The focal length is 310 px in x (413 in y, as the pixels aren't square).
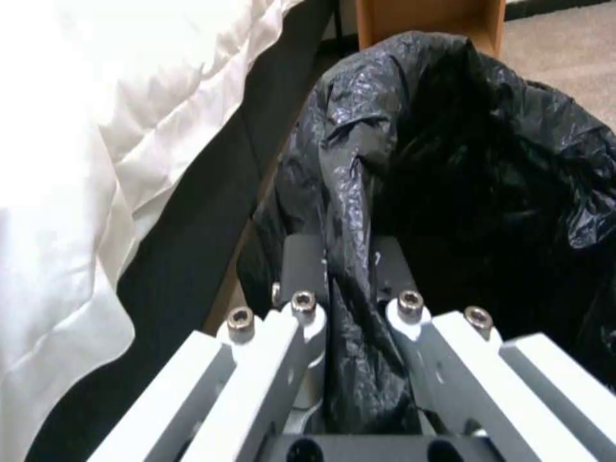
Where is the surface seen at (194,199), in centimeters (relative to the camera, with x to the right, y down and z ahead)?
(-12.6, -2.6, 35.0)

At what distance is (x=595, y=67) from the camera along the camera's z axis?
2.836ft

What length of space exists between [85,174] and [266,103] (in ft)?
1.34

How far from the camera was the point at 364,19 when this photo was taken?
3.095 ft

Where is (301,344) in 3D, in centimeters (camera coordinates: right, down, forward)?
(-0.1, 2.4, 8.7)

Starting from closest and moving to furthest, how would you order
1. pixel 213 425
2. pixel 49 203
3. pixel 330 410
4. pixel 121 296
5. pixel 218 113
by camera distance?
1. pixel 213 425
2. pixel 330 410
3. pixel 49 203
4. pixel 121 296
5. pixel 218 113

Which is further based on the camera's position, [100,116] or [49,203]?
[100,116]

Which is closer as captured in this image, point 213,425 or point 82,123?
point 213,425

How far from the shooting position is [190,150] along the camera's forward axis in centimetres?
28.7

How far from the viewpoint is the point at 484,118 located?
0.532 ft

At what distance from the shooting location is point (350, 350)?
9.3 cm

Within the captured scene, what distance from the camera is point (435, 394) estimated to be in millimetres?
85

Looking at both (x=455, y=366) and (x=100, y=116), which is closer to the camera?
(x=455, y=366)

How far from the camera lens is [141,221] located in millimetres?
258

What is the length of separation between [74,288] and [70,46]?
9.4 centimetres

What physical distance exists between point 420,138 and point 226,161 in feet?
1.02

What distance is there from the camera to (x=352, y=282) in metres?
0.10

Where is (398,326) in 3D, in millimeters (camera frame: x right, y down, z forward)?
(27, 21, 91)

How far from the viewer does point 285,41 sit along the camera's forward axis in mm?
628

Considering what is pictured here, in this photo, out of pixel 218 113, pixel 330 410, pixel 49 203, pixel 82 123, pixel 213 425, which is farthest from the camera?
pixel 218 113

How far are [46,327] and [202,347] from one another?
11.1 cm

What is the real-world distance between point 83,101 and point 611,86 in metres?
1.12

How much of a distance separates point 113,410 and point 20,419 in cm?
11.7
